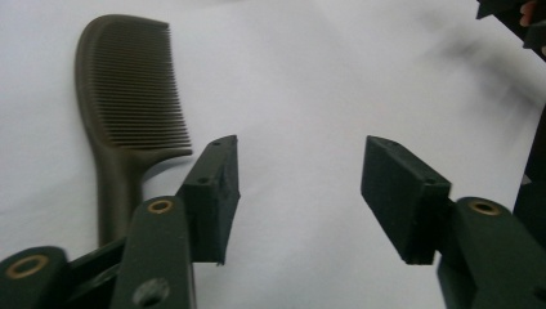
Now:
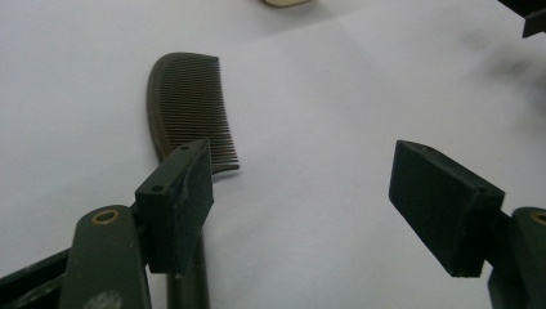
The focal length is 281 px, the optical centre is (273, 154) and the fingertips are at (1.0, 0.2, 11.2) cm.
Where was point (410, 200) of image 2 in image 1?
[375, 193]
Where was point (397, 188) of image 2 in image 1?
[366, 182]
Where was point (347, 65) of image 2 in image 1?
[312, 39]
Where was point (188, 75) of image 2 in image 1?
[131, 42]
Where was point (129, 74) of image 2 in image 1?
[52, 37]
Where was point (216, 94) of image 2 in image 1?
[166, 67]
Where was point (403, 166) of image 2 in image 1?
[371, 161]
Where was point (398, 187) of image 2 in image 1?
[367, 181]
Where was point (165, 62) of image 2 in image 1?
[100, 25]
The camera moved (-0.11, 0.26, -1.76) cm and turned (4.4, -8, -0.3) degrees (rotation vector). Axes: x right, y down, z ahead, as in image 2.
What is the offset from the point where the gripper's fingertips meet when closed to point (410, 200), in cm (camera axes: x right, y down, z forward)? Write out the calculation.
Same point in image 1: (375, 193)
Lens distortion: small
Without the rotation = (375, 193) rotated by (-4.4, 8, 0.3) degrees = (424, 219)
Disparity in y = 219 - 200 = 19 px
Pixels from centre = 219 - 154 = 65 px
Depth = (focal length * move down - pixels from centre * move ahead) / disparity = (281 * 0.26 - 65 * (-1.76)) / 19 = (73.06 - (-114.4)) / 19 = 187.46 / 19 = 9.9 cm
Right of the camera = (x - centre x) * depth / focal length = (410 - 273) * 9.9 / 281 = 4.8 cm
Down from the camera = (y - centre y) * depth / focal length = (200 - 154) * 9.9 / 281 = 1.6 cm
Offset = (right, down, depth) - fingertips = (4.8, 1.6, 9.9) - (1.0, 0.2, 11.2) = (3.8, 1.4, -1.3) cm
Would closing now pinch that exact spot? maybe
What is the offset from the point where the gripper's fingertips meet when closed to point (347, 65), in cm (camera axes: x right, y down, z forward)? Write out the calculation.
Same point in image 1: (312, 39)
Lens distortion: small
Without the rotation = (312, 39) rotated by (-4.4, 8, 0.3) degrees = (352, 61)
Disparity in x = 352 - 347 = 5 px, too small to triangulate
Depth ~ 27.3 cm
Right of the camera ~ 7.2 cm
Down from the camera ~ -8.8 cm
Offset = (right, down, depth) - fingertips = (7.2, -8.8, 27.3) - (1.0, 0.2, 11.2) = (6.2, -9.0, 16.1) cm
Would closing now pinch that exact spot? no
